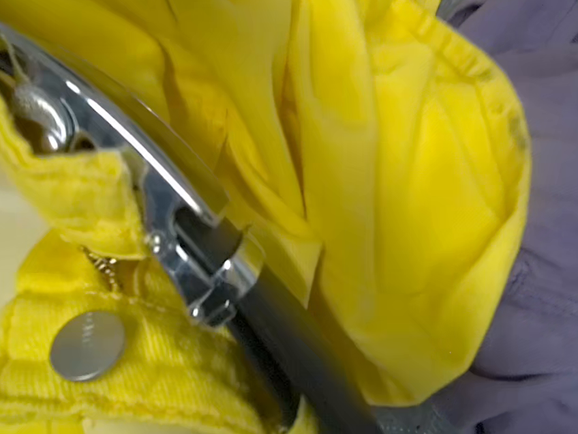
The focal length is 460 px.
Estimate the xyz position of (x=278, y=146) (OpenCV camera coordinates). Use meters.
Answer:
(-0.004, -0.028, 0.194)

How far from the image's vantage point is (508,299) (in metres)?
0.21

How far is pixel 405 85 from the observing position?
0.21 meters

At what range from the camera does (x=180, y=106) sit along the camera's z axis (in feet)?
0.66

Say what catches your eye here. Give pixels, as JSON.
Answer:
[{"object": "belt", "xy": [326, 380]}]

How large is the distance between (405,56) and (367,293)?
0.10m

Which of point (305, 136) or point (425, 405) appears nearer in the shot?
point (305, 136)

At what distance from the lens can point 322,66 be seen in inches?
7.48

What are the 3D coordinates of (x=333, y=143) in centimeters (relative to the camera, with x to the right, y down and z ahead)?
(1.8, -2.8, 18.6)

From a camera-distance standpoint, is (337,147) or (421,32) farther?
(421,32)

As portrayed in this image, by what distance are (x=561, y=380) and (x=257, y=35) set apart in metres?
0.19

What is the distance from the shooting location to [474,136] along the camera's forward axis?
0.22 m

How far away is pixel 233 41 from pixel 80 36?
0.06 meters

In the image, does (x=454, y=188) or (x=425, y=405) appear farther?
(x=425, y=405)

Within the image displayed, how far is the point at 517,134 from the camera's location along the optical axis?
0.21 m

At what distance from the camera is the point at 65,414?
106 millimetres

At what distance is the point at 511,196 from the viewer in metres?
0.20

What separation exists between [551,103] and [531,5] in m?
0.14
